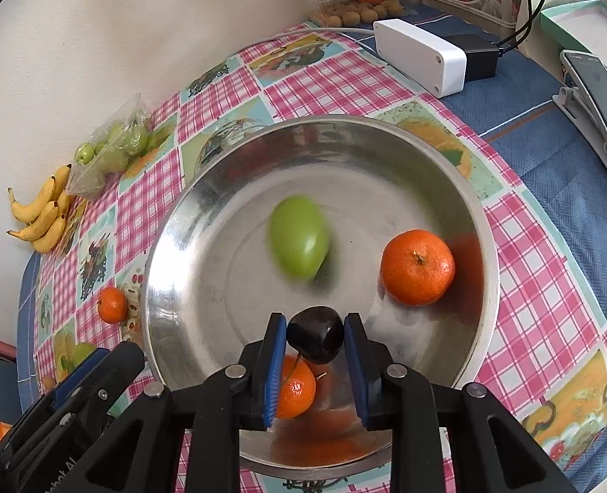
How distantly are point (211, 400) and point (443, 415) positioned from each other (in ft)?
0.222

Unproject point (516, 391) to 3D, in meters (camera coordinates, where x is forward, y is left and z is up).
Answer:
(0.097, -0.118, -0.081)

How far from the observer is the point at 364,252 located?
164mm

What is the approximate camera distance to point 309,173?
0.653ft

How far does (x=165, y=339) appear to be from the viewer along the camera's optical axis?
6.57 inches

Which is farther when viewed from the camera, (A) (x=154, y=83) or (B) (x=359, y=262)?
(A) (x=154, y=83)

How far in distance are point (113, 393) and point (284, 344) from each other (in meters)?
0.087

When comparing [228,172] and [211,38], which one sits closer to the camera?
[228,172]

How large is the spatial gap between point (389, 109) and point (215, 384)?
23.3 centimetres

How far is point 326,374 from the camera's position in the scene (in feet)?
0.470

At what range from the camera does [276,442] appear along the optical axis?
0.396 feet

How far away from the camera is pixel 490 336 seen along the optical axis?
92 mm

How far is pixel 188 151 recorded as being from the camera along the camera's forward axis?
0.279 meters

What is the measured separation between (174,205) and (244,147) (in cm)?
7.3

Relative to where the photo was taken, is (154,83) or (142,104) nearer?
(142,104)

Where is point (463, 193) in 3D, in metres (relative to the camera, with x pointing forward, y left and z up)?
(0.122, -0.085, 0.029)

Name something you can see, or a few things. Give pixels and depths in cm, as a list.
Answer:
- orange [295,389]: 11.8 cm
- blurred green mango [299,244]: 14.6 cm
- white box [420,56]: 17.7 cm
- dark plum [316,335]: 11.1 cm
- bowl [169,254]: 19.4 cm

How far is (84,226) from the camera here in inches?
13.00
